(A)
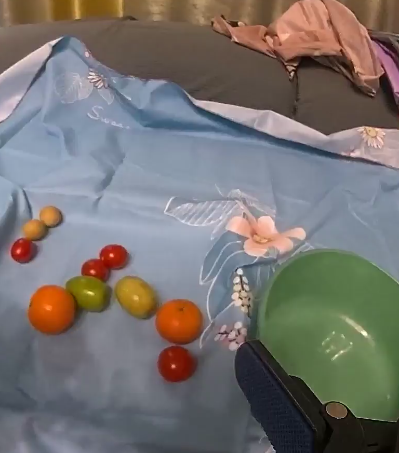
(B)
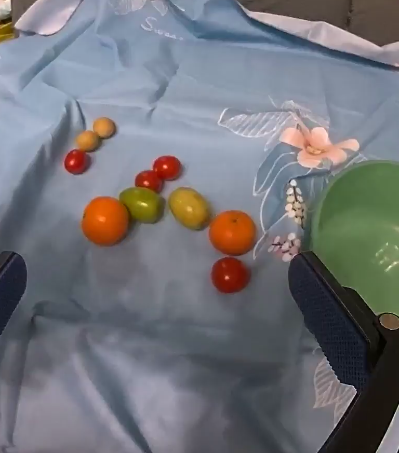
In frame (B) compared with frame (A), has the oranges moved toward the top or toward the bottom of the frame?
toward the top

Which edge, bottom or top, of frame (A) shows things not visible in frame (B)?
top

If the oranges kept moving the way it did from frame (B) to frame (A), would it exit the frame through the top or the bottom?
the bottom

